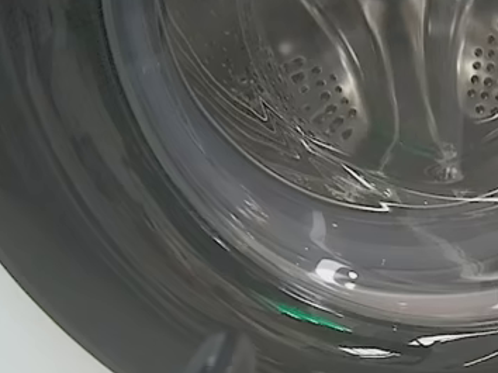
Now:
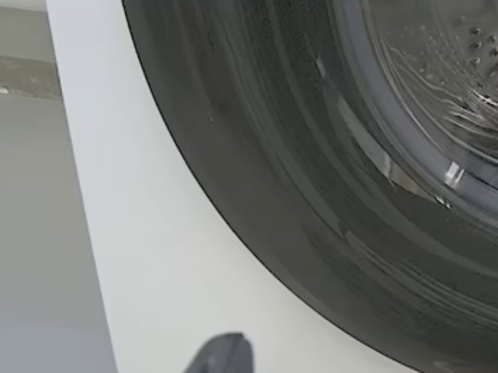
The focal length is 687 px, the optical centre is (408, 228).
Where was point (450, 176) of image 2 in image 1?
[284, 225]
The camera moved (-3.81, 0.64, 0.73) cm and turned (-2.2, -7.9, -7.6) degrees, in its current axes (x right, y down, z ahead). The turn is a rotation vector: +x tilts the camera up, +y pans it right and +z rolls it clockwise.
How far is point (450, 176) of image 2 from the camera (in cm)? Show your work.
In image 1: (284, 225)
Lens distortion: small
Without the rotation = (284, 225) rotated by (2.2, 7.9, 7.6) degrees = (383, 189)
Disparity in x = 383 − 450 = -67 px
Pixels from centre = 383 − 408 = -25 px
Depth = (focal length × move right − pixels from centre × move ahead) ÷ disparity = (687 × (-3.81) − (-25) × 0.73) ÷ (-67) = (-2617.47 − (-18.25)) ÷ (-67) = -2599.22 ÷ (-67) = 38.8 cm
